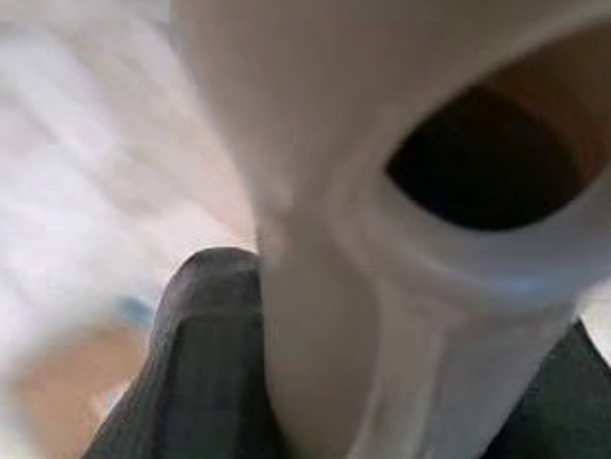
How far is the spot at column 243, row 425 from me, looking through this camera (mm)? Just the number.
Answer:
69
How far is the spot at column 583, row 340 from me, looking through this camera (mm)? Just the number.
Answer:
79
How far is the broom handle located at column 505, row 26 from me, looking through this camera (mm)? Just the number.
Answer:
48
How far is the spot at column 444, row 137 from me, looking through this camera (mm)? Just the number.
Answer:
59
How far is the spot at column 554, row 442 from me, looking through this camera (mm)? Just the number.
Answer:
64
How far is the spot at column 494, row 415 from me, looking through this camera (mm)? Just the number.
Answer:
61
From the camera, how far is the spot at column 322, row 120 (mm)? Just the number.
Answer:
52
